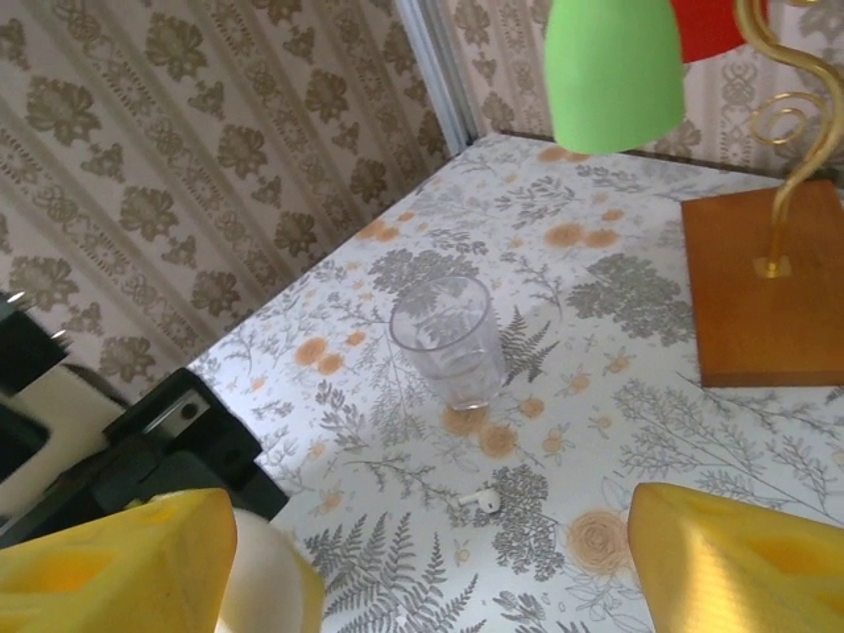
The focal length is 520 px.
Where is the white earbud left-right relative to the gripper fingers, and how far? Answer in centimetres.

4.5 cm to the right

Suppose you drive the end effector forward by 10 cm. Would you still come up short of the white earbud? (Y/N)

Y

